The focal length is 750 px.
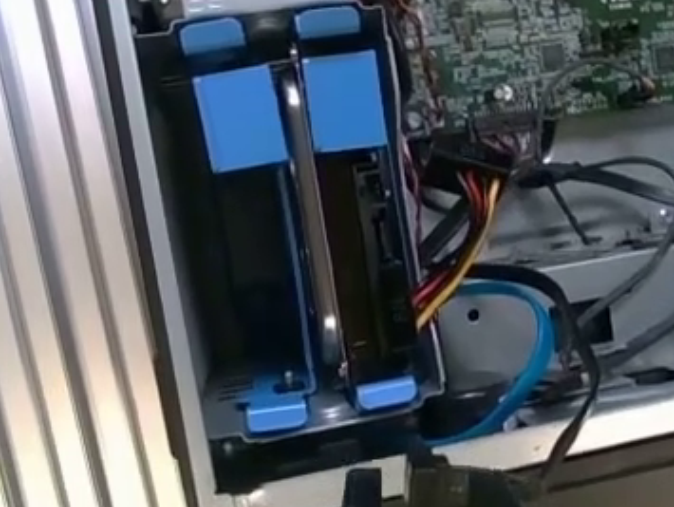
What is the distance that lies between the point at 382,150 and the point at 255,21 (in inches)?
1.93

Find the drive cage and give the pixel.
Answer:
(187, 299)

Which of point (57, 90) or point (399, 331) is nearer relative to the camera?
point (399, 331)

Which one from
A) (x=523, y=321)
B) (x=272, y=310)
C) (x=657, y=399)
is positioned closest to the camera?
(x=657, y=399)

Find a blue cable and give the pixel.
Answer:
(542, 357)

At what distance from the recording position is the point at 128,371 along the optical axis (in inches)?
14.24

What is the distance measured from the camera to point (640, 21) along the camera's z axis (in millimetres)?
359

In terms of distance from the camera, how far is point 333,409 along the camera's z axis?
0.715 feet

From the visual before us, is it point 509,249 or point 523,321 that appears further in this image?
point 509,249

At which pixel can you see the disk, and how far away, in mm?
(338,107), 208 mm

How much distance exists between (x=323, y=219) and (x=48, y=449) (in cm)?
22.2

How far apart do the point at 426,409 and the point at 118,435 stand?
0.655 ft

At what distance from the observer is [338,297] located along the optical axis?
21.4 centimetres

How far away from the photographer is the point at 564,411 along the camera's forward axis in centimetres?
21.8

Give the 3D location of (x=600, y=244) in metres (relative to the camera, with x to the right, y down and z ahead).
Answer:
(0.123, -0.004, 0.344)

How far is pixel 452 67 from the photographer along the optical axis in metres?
0.35

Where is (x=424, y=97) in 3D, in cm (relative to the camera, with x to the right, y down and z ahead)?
(4.0, -7.1, 34.8)

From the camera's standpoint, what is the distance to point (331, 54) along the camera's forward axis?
210mm

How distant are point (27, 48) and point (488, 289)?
24.7cm

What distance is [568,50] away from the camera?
1.163 ft
